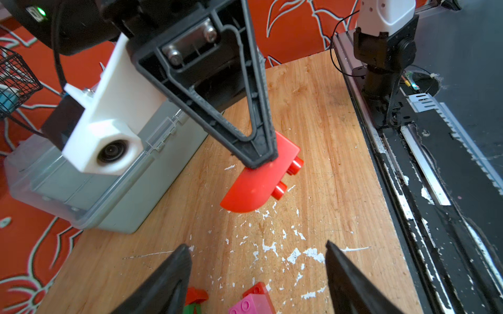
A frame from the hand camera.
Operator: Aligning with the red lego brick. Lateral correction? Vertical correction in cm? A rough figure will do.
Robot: 0 to the right, 3 up
